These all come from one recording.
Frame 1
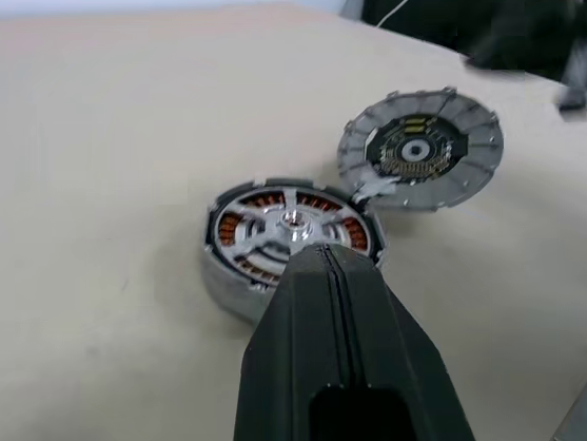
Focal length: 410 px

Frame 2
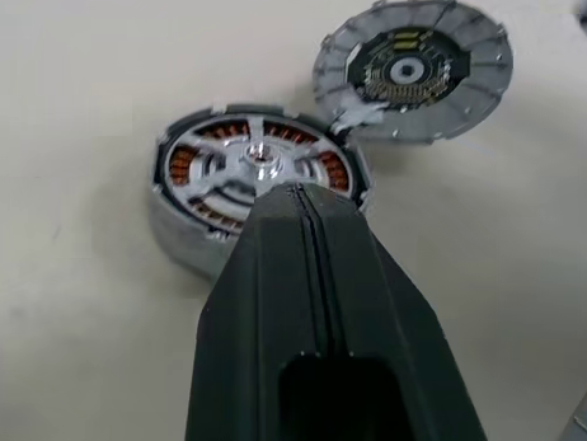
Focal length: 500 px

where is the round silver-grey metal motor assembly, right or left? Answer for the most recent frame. right
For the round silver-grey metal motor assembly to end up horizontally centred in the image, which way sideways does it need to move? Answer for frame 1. left
